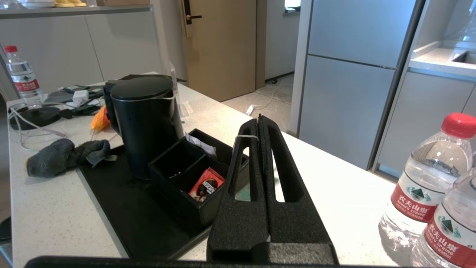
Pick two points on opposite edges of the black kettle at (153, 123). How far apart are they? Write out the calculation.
Real size ≈ 12.8 cm
Endpoints: (117, 132), (180, 118)
Size in the image = √((180 - 117)² + (132 - 118)²) = 65 px
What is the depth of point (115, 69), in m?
1.943
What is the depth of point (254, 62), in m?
3.046
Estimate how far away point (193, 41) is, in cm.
248.8
